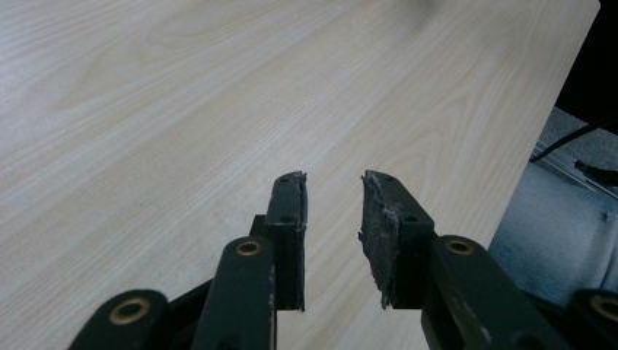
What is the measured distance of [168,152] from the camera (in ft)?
0.587

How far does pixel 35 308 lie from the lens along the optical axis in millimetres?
131

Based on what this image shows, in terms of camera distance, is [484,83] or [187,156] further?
[484,83]

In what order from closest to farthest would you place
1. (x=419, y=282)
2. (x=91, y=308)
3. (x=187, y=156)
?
(x=419, y=282) → (x=91, y=308) → (x=187, y=156)

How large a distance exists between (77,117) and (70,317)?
0.109m

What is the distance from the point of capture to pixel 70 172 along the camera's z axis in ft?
0.533

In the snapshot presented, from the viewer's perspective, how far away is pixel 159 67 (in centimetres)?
21.0

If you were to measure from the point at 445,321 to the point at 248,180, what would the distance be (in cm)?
13.1

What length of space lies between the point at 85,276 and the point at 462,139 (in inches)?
9.39

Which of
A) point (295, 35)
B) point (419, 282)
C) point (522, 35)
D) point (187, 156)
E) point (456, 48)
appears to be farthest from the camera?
point (522, 35)

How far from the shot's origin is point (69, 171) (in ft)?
0.533

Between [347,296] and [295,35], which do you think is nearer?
[347,296]

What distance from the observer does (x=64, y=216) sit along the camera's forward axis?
15.1cm

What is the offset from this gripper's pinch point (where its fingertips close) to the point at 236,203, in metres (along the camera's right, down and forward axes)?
(-0.049, 0.009, 0.059)

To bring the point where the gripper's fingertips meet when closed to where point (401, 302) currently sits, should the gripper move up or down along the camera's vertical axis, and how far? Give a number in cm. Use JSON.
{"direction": "down", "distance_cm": 2.6}

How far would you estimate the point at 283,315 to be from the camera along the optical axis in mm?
147

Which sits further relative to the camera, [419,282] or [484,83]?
[484,83]

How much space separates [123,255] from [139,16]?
0.180 m

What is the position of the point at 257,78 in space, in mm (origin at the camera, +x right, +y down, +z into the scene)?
(-35, -67, 221)

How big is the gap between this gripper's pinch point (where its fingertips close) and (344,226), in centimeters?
6.8

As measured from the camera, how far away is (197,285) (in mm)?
147

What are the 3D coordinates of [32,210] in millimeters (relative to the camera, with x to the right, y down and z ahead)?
(-131, 17, 150)

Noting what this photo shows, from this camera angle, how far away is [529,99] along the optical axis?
0.262 meters

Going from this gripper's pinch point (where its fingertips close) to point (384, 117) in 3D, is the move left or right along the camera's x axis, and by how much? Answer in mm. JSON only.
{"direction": "right", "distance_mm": 44}

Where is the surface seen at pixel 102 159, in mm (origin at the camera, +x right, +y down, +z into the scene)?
(-111, -8, 169)

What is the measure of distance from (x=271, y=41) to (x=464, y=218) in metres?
0.186

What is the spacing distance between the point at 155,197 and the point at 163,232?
0.020 m
